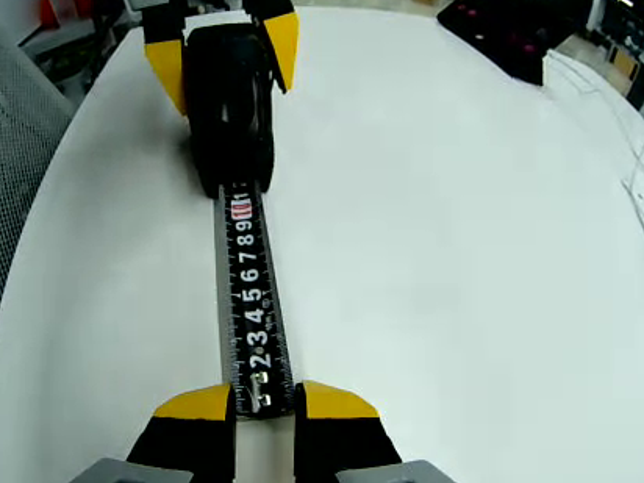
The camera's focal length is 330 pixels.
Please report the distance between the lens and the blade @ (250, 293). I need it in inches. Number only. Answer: 5.6
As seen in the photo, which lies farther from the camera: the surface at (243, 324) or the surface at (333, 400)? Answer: surface at (243, 324)
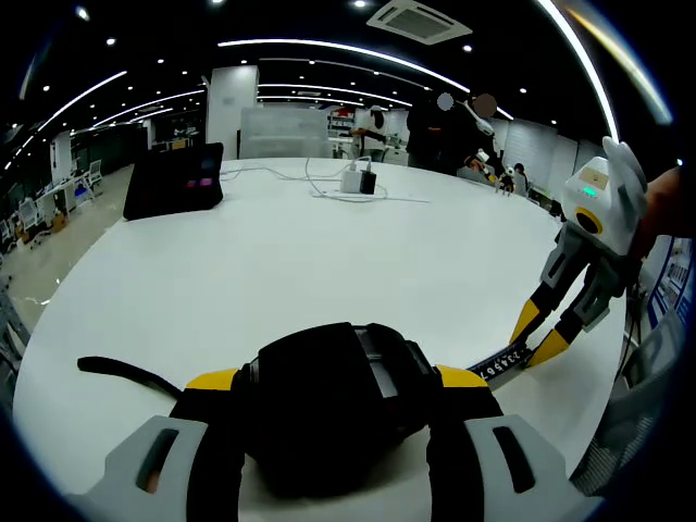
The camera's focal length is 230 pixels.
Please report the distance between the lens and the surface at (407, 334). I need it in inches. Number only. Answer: 7.4
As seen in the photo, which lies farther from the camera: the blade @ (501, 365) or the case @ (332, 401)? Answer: blade
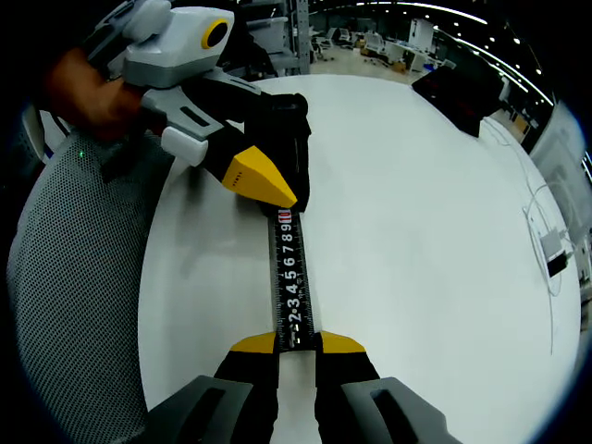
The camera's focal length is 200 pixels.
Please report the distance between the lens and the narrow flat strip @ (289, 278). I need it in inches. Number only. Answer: 4.9
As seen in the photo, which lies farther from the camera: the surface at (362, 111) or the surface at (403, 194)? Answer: surface at (362, 111)
